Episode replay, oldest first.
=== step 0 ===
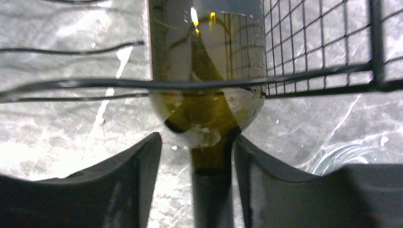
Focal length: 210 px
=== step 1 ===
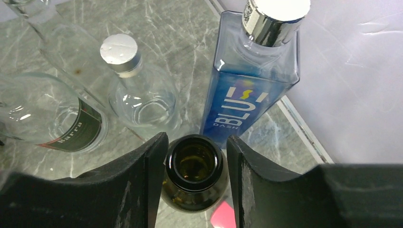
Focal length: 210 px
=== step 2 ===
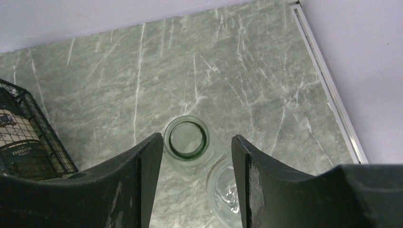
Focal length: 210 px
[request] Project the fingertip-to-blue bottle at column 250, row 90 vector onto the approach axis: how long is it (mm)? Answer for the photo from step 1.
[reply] 31
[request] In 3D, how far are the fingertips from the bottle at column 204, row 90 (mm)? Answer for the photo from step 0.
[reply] 53
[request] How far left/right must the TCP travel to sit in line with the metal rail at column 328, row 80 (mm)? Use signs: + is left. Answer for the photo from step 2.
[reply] -263
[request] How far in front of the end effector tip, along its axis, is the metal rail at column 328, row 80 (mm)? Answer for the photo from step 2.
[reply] 247
